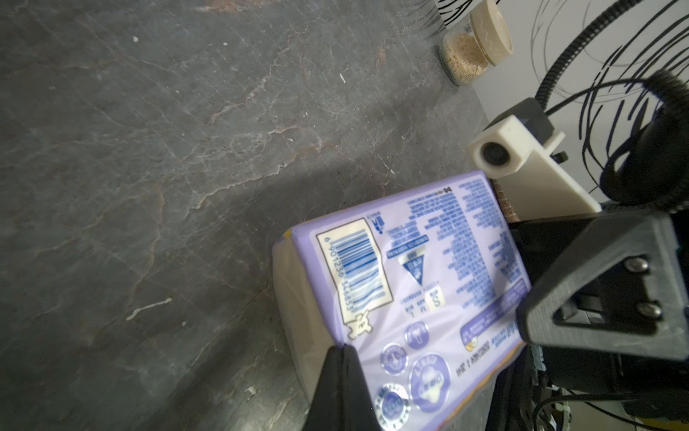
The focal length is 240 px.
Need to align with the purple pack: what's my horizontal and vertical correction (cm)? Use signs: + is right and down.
2.5, -2.1
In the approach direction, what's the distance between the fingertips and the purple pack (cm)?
1.8
